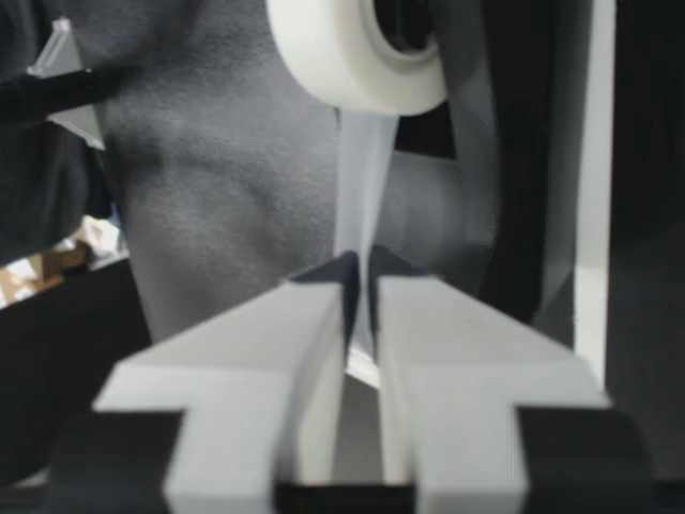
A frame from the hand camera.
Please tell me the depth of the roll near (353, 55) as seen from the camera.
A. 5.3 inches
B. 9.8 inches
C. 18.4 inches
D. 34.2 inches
A
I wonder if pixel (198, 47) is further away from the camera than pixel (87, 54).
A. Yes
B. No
B
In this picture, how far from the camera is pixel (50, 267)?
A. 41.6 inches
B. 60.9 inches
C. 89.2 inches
C
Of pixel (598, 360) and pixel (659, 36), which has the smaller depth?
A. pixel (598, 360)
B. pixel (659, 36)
B
